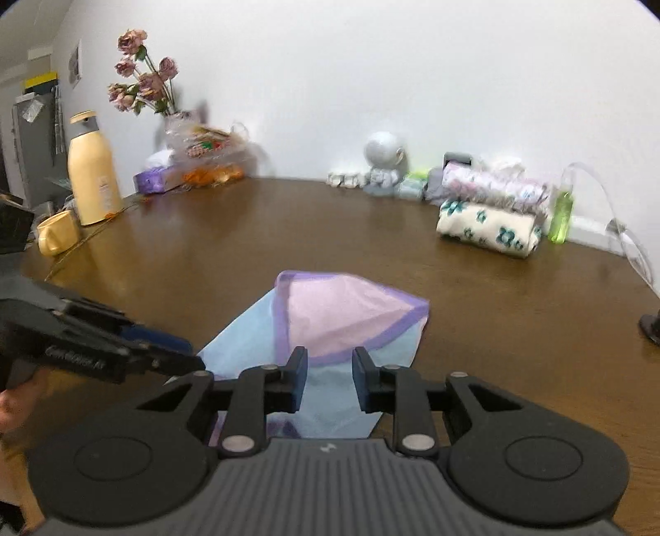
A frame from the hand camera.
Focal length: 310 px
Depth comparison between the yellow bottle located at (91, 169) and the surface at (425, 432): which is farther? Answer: the yellow bottle located at (91, 169)
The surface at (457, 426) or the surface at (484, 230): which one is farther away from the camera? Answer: the surface at (484, 230)
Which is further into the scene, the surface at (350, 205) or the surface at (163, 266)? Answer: the surface at (350, 205)
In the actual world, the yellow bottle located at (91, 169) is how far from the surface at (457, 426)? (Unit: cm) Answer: roughly 90 cm
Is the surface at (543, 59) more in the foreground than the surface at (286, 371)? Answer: no
